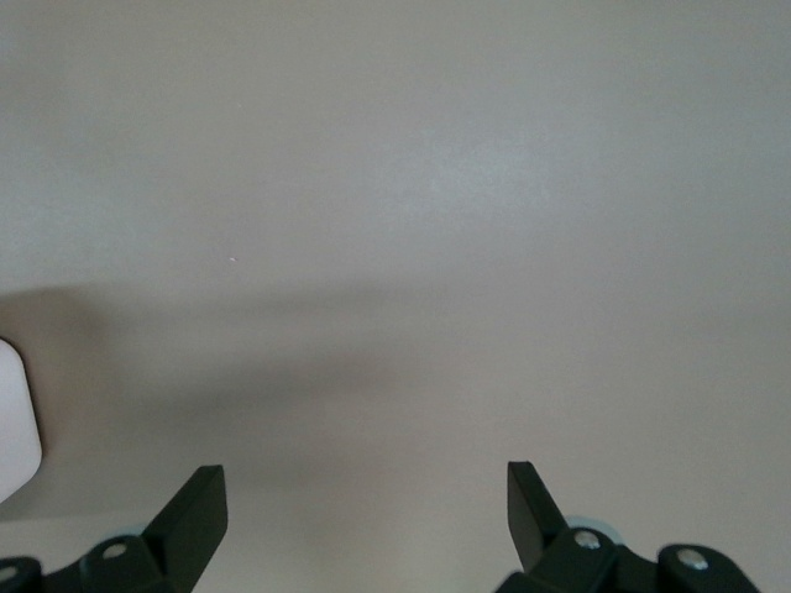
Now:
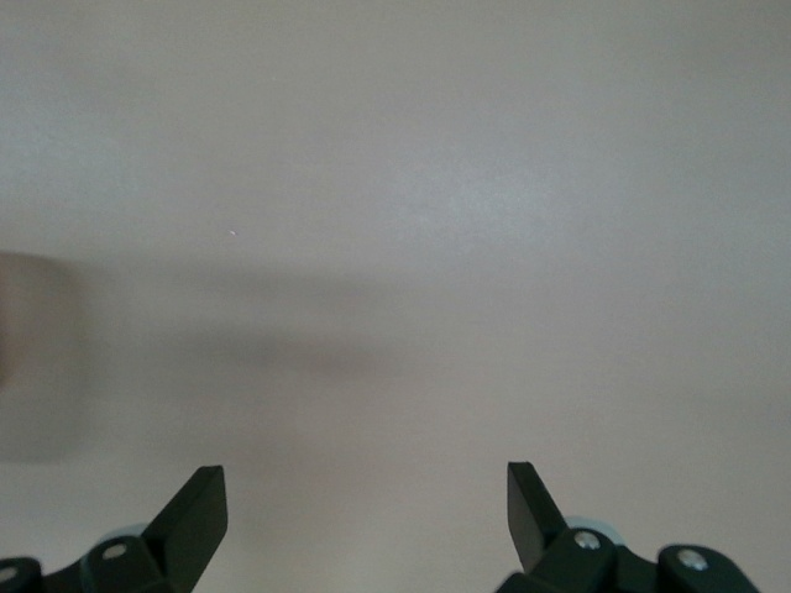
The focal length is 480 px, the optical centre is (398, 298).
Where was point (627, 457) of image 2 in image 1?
[656, 394]
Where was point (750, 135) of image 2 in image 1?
[711, 54]
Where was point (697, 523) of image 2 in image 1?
[740, 444]
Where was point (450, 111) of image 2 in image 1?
[412, 98]
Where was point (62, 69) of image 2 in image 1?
[43, 142]
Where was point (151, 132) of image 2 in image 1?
[137, 182]
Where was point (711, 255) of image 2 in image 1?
[697, 180]
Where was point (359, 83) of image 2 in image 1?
[320, 91]
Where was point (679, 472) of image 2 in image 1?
[711, 398]
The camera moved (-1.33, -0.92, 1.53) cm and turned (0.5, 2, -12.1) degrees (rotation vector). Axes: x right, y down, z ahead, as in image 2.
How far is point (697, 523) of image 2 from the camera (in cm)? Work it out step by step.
Same point in image 1: (740, 444)
Lens distortion: small
Corrected for the turn = (740, 444) rotated by (-0.5, -2, 12.1) degrees = (679, 511)
Disparity in x = 679 - 697 = -18 px
Pixels from centre = 679 - 398 = 281 px
Depth = (focal length · move right - pixels from centre · move ahead) / disparity = (480 · (-1.33) - 281 · 1.53) / (-18) = (-638.4 - 429.93) / (-18) = -1068.33 / (-18) = 59.4 cm
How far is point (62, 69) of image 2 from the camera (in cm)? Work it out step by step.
Same point in image 1: (43, 142)
Lens distortion: small
Corrected for the turn = (43, 142) rotated by (-0.5, -2, 12.1) degrees = (59, 68)
Disparity in x = 59 - 62 = -3 px, too small to triangulate
Depth ≈ 52.2 cm
